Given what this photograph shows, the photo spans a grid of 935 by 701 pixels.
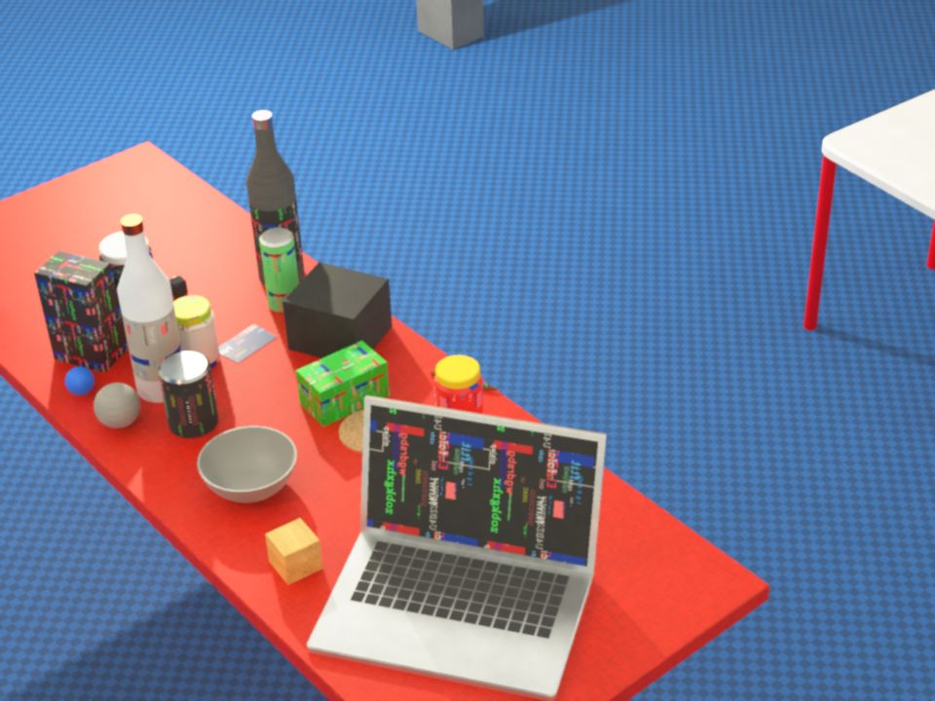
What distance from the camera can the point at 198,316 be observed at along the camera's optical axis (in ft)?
8.044

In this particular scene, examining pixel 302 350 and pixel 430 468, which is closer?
pixel 430 468

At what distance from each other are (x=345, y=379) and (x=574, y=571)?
473 mm

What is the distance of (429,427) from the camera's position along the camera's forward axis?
212.8 cm

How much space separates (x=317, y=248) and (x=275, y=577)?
1773 millimetres

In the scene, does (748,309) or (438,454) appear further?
(748,309)

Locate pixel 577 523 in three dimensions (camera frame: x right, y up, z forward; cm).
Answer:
(14.1, -22.3, 211.5)

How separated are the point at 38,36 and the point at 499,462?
3133 mm

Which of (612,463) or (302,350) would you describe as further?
(612,463)

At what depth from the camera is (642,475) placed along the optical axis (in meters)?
3.189

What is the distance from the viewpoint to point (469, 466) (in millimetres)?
2131

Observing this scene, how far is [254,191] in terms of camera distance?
258.0cm

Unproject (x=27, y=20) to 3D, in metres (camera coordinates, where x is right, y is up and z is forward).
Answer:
(-1.300, 0.975, 4.853)

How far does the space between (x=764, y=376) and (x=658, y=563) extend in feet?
4.363

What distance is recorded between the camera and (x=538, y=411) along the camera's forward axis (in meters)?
3.353

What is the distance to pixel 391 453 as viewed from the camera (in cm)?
215.6

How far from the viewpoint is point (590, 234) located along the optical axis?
12.671 ft

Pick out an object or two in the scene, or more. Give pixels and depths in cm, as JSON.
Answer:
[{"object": "block", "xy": [294, 551], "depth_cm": 212.6}, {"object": "bowl", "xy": [247, 462], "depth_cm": 233.4}]
